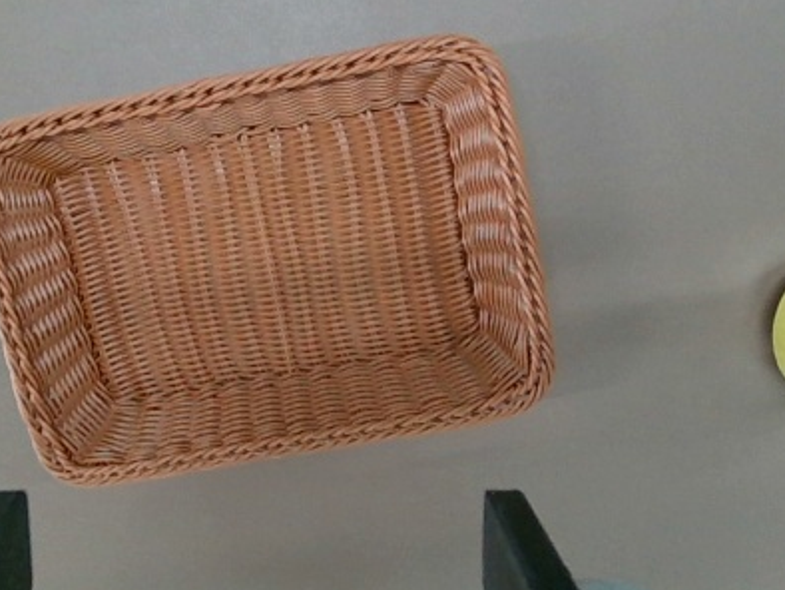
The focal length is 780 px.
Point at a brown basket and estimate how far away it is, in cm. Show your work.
Pixel: (271, 262)
Opposite edges: (225, 78), (296, 450)
Apparent size = sqrt((296 - 225)**2 + (450 - 78)**2) = 379 px
Real size ~ 24.2 cm
Depth = focal length * real size / apparent size = 780 * 24.2 / 379 = 49.8 cm
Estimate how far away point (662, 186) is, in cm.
53.0
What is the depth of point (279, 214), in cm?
53.5
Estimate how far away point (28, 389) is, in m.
0.497
